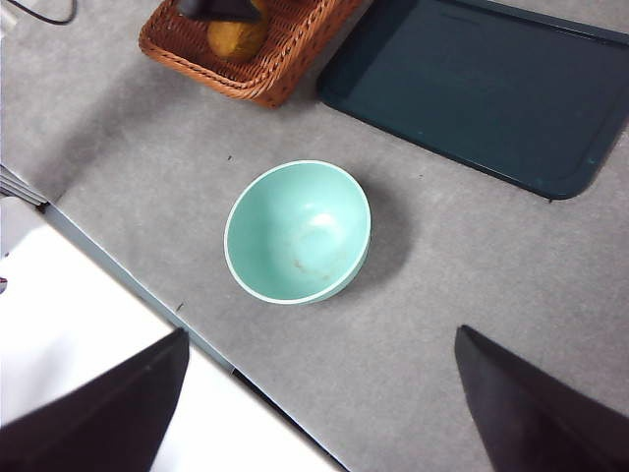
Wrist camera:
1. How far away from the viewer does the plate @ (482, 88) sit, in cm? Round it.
Seen from the camera, the plate @ (482, 88) lies at a depth of 40cm.
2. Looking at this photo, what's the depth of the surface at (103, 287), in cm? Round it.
From where the picture was taken, the surface at (103, 287) is about 44cm away.
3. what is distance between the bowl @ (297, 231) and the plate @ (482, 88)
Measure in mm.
As the crow flies, the bowl @ (297, 231) to the plate @ (482, 88) is 209mm.
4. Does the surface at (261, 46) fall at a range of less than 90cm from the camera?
Yep.
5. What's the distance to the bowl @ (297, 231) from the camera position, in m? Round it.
The range from the camera to the bowl @ (297, 231) is 0.40m.
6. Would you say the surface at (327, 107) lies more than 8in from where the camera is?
Yep.
